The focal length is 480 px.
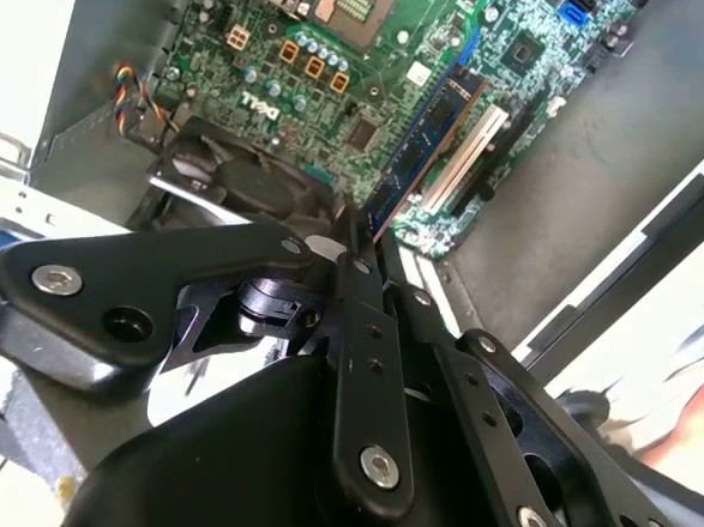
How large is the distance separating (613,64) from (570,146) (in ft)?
0.191

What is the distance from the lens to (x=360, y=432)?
0.220 feet

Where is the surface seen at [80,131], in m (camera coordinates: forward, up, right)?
(0.215, 0.062, -0.126)

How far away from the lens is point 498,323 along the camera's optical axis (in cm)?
30.3

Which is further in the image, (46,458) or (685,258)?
(685,258)

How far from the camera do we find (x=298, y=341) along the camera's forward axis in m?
0.111

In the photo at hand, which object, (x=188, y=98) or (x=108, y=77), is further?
(x=188, y=98)

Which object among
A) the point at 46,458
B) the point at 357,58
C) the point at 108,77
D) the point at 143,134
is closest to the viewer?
the point at 46,458

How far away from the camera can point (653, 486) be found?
46.0cm

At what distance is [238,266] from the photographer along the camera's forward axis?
3.80 inches

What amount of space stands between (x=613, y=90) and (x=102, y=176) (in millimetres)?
299

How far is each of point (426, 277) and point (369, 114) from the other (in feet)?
0.416

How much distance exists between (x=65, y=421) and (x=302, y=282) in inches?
2.28

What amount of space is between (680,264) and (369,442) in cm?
20.7

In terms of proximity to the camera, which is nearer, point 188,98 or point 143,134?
point 143,134

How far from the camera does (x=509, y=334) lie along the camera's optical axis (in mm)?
291

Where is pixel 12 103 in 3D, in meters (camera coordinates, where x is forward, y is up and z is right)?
(0.169, 0.059, -0.125)

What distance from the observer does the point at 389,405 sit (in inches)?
2.96

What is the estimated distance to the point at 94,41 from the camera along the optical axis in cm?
18.7

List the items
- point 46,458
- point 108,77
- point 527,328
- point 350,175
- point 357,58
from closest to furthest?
point 46,458, point 108,77, point 527,328, point 357,58, point 350,175

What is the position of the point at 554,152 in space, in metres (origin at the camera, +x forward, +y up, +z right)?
(0.321, 0.075, 0.137)

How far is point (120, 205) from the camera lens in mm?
204

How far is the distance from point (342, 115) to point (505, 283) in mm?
157
